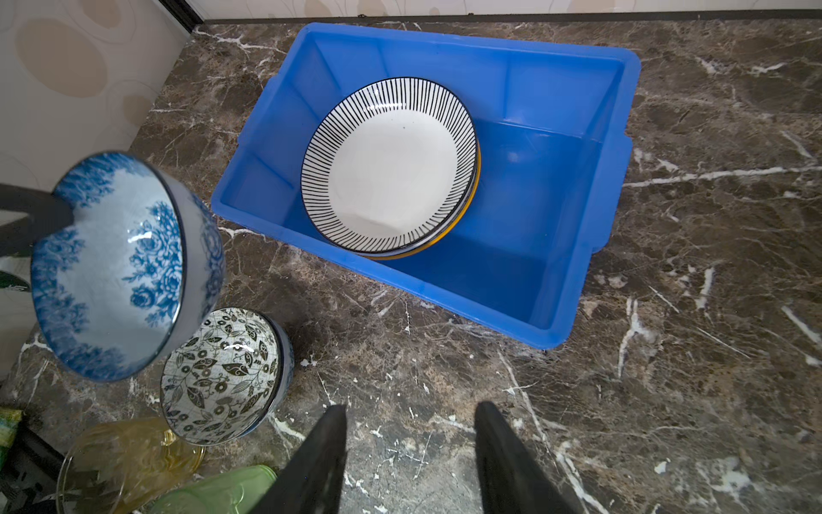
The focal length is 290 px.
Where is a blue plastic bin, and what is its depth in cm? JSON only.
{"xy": [546, 97], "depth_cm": 29.8}
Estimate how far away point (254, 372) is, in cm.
32.1
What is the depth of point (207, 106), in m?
0.514
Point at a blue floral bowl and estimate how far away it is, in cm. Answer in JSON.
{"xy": [126, 273], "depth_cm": 19.8}
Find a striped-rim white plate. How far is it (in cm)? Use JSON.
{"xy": [392, 154], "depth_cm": 35.2}
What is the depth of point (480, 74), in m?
0.306
